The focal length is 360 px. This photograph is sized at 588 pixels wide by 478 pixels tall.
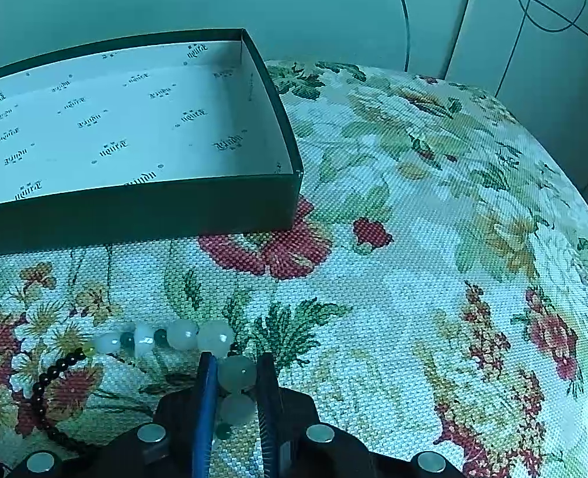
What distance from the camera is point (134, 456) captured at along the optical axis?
0.200 ft

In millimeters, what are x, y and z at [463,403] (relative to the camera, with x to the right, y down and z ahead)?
(75, 66, 129)

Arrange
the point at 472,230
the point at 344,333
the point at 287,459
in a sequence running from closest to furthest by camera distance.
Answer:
the point at 287,459 → the point at 344,333 → the point at 472,230

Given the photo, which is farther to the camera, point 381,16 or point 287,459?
point 381,16

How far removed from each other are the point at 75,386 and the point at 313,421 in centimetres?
9.2

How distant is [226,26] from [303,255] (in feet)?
0.934

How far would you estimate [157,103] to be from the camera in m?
0.240

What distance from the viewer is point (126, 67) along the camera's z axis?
0.889 ft

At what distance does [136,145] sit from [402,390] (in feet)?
0.651

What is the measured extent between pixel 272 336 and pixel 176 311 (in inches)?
1.58

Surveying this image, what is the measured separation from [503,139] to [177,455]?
1.164 ft

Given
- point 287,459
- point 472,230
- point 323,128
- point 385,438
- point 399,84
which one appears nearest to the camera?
point 287,459

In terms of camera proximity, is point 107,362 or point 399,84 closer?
point 107,362

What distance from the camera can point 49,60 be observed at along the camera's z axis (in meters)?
0.241

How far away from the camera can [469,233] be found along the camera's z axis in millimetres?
198

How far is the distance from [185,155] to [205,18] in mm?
208

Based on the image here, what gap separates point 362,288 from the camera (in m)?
0.159

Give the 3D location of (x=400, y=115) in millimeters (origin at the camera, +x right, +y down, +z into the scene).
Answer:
(90, -103, 280)

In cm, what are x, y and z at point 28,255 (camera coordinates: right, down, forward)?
(-13.0, 0.5, 14.3)

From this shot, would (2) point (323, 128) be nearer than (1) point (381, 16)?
Yes

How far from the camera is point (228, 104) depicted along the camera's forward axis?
0.806 ft

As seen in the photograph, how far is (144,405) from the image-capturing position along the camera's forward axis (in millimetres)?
111

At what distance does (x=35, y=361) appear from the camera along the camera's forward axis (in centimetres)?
11.1
